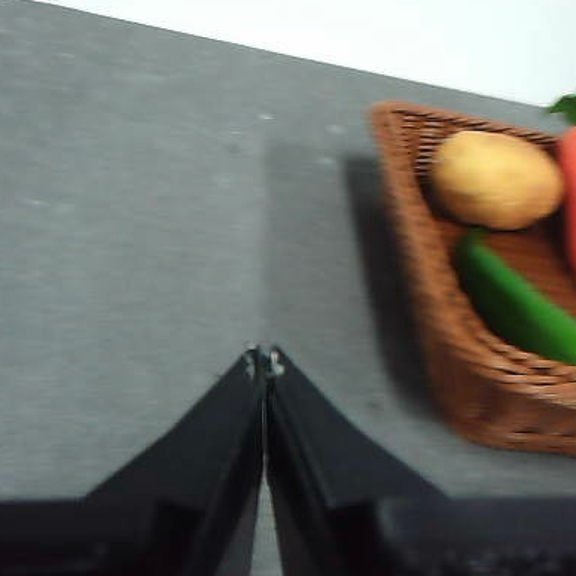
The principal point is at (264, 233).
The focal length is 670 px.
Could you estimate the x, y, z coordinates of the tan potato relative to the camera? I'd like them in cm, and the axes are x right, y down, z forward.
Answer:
(14.5, -3.3, 42.0)
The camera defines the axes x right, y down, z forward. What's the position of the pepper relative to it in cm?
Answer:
(13.2, 4.0, 33.1)
